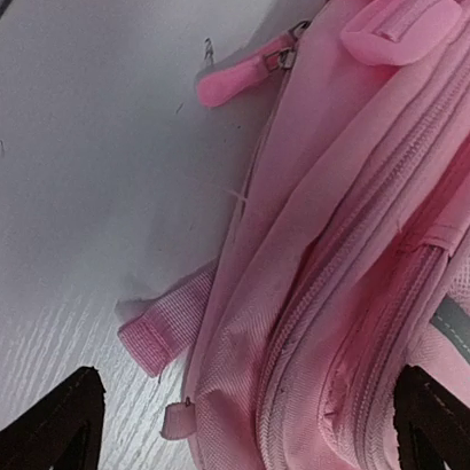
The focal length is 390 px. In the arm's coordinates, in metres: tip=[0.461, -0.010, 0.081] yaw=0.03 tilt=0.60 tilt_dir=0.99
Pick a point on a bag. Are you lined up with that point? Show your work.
Bag: pixel (443, 135)
Spot straight below the gripper: (191, 313)
Offset right in the picture ≈ 0.057 m
Offset up in the picture ≈ 0.068 m
Picture right, in the arm's axes = (cos(yaw), sin(yaw)) = (cos(0.03), sin(0.03)) = (1.000, 0.030)
Picture up, in the arm's axes = (-sin(yaw), cos(yaw)) = (-0.030, 1.000)
Move = offset right * picture right + offset up * picture up = 0.057 * (1.000, 0.030) + 0.068 * (-0.030, 1.000) = (0.055, 0.070) m
New position = tip + move = (0.461, -0.010) + (0.055, 0.070) = (0.516, 0.060) m
Length of the move = sqrt(0.055^2 + 0.070^2) = 0.089 m
Lined up (within 0.02 m)? 0.089 >= 0.02, so no
